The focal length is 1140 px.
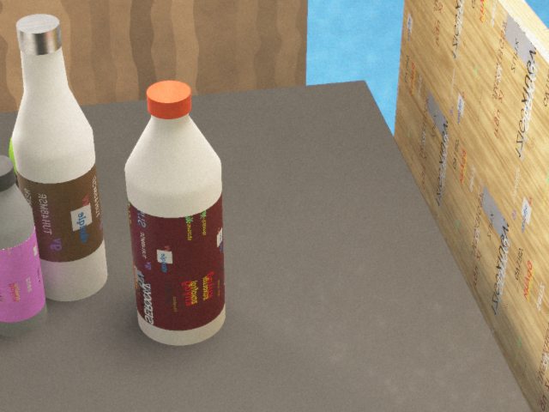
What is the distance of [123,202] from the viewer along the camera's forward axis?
3.353ft

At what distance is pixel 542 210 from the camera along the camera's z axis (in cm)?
86.3

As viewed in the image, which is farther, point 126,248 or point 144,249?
point 126,248

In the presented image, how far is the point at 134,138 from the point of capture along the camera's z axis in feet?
3.63

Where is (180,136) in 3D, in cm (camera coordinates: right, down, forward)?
(-6.5, -4.8, 78.3)

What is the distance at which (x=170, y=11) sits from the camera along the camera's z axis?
1.48 meters

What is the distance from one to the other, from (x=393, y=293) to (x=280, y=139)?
9.79 inches

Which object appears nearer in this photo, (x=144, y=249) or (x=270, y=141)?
(x=144, y=249)

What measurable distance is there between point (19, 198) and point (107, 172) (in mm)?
239

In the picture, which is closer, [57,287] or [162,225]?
[162,225]

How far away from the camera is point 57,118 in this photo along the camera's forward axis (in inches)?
32.47

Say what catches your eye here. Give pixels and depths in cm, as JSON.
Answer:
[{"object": "bottle", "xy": [57, 167], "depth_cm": 83.7}]

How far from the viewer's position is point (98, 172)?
1.06 meters

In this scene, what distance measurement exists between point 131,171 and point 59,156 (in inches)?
2.61

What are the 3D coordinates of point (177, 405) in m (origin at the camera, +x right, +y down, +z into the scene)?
(-0.070, 0.144, 0.819)

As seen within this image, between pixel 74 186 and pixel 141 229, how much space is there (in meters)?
0.07

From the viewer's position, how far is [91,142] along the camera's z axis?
853 millimetres

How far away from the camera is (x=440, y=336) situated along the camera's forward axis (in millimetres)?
880
